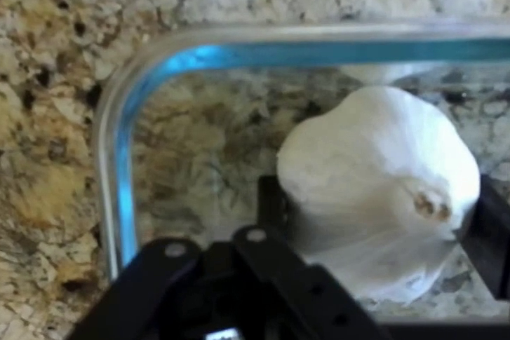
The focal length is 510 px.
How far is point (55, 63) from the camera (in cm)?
17.7
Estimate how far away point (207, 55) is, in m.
0.170
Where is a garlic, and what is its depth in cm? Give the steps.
Location: (378, 172)
Opposite edges: (285, 140), (455, 234)
Size in pixels = √((455 - 285)² + (234 - 140)²) = 194 px
True size ≈ 5.6 cm
Distance from the camera = focal length · true size / size in pixels = 510 · 5.6 / 194 = 14.7 cm
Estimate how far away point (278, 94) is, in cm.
17.4
